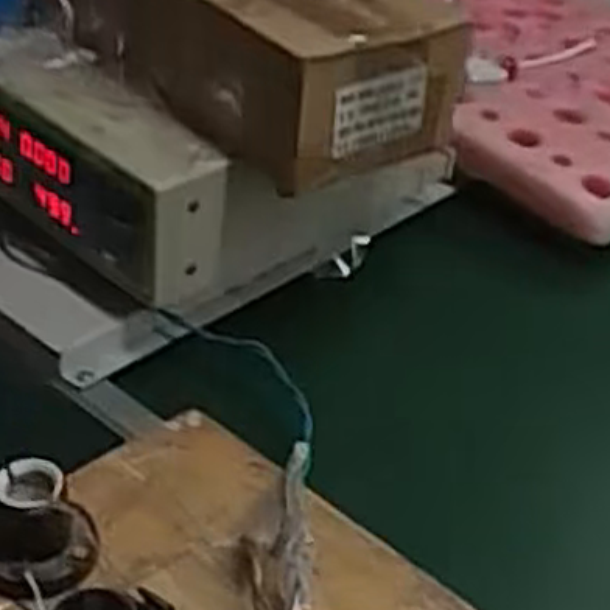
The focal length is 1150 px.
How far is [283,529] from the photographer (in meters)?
0.576

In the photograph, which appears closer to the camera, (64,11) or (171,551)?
(171,551)

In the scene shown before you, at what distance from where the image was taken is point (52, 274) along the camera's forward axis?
748 millimetres

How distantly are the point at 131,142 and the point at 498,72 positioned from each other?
0.401m

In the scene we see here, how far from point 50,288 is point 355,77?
0.240 m

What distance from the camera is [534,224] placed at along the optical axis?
901mm

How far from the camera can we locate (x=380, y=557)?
580 mm

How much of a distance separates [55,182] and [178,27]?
0.127 m

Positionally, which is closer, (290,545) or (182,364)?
(290,545)

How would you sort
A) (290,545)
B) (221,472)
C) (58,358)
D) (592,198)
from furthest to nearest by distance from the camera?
1. (592,198)
2. (58,358)
3. (221,472)
4. (290,545)

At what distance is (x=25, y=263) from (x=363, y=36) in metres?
0.271

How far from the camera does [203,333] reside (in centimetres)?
72.2

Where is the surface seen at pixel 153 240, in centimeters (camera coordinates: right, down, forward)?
(-9.0, -3.8, 68.7)

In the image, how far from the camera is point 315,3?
2.249 feet

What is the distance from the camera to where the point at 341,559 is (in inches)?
22.42

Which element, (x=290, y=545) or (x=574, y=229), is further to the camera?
(x=574, y=229)

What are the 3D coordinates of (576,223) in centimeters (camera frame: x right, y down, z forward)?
(20.5, -6.1, 87.0)

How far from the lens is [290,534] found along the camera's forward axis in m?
0.564

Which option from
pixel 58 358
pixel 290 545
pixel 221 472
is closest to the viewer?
pixel 290 545

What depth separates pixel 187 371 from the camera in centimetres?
72.4

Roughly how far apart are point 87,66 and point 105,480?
0.279 metres

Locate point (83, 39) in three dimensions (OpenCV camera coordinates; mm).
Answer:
(-142, -169, 759)

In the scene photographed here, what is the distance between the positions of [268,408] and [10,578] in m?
0.210
